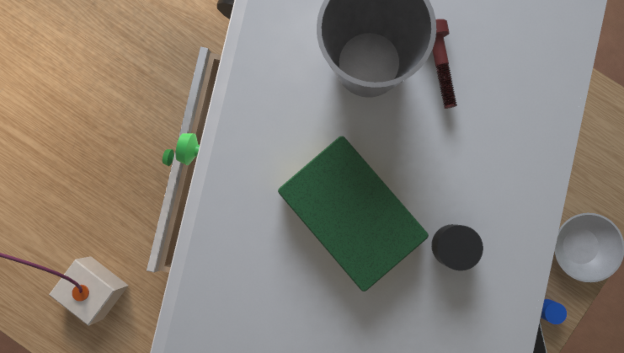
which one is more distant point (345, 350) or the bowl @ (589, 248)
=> the bowl @ (589, 248)
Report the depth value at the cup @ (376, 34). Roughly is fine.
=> approximately 404 mm
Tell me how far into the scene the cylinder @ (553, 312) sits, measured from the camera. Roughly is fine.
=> approximately 838 mm
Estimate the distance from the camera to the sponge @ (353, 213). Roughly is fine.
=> approximately 375 mm
